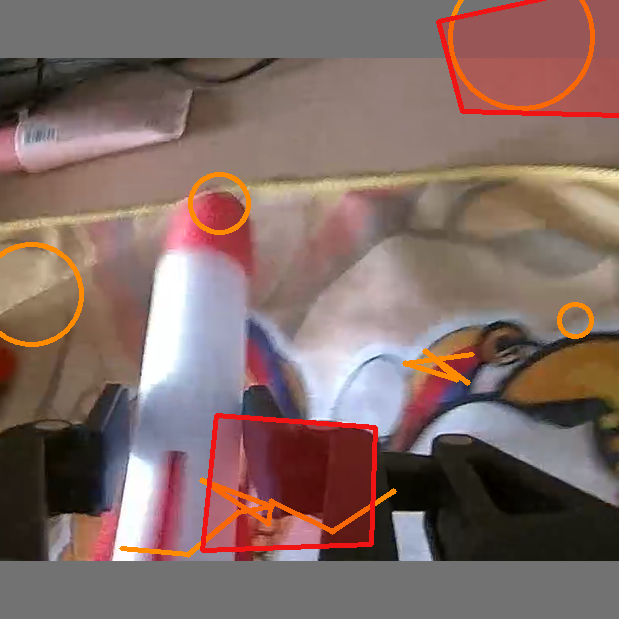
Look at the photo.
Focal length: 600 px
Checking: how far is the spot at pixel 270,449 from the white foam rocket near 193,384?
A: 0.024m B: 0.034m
B
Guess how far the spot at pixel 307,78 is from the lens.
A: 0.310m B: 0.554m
A
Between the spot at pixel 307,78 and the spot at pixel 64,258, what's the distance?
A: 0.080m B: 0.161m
B
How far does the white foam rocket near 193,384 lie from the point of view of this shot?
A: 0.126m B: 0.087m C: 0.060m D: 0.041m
A
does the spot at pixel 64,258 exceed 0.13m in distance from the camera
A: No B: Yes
B
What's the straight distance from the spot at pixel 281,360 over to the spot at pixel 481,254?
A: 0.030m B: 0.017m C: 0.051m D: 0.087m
D
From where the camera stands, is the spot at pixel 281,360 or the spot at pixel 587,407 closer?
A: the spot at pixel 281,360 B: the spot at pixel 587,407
B
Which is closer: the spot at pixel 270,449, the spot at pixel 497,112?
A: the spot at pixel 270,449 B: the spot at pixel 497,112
A
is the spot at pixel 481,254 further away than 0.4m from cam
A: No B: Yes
A
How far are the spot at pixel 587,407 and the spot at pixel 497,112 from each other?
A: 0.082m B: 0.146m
B
